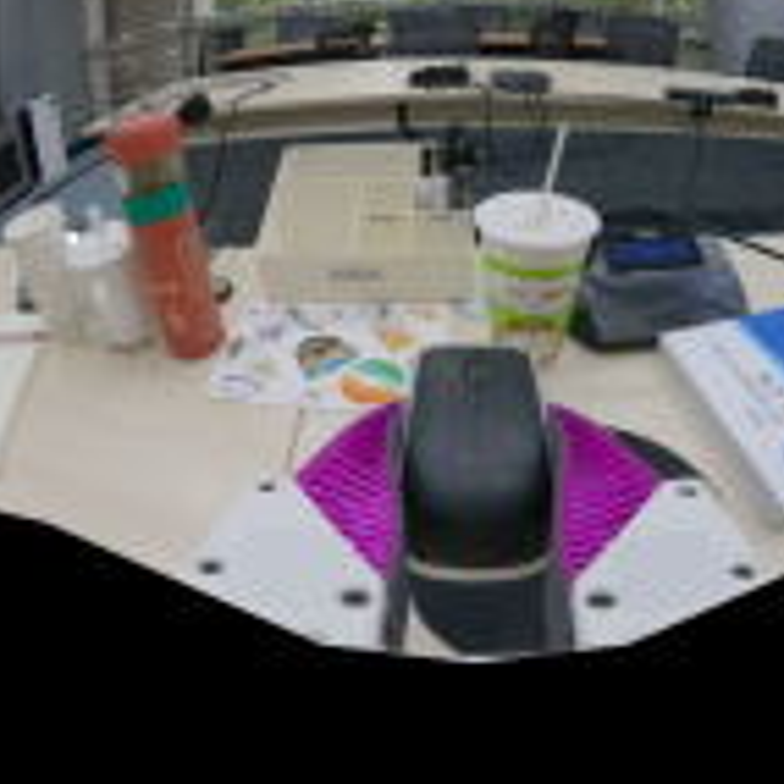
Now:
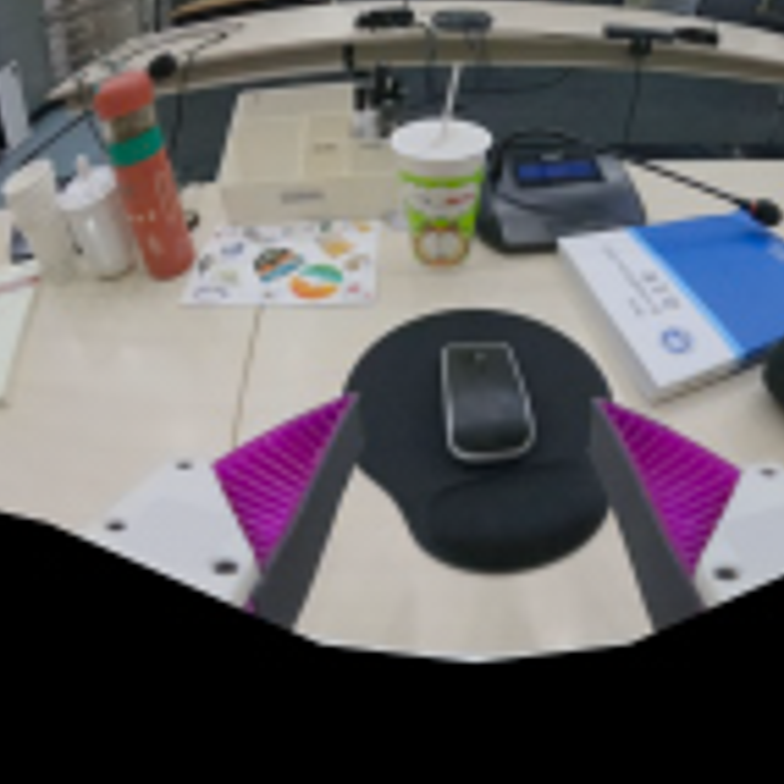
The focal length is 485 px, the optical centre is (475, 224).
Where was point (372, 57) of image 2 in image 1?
[427, 118]
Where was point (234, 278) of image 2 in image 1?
[271, 369]
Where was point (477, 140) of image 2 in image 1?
[581, 222]
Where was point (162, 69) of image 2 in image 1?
[193, 114]
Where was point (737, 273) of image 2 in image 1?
out of view
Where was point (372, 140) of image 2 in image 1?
[442, 212]
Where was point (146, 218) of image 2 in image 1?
[165, 288]
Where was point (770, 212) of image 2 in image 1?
out of view
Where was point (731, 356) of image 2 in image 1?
out of view
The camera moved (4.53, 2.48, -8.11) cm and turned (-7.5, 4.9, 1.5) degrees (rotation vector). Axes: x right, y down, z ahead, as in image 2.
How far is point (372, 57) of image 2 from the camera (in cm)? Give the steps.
Match in image 1: (427, 118)
Lens distortion: too large to triangulate
Depth by eye ≈ 148.6 cm
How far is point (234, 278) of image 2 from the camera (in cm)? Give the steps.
Match in image 1: (271, 369)
Lens distortion: too large to triangulate
Depth by eye ≈ 46.3 cm
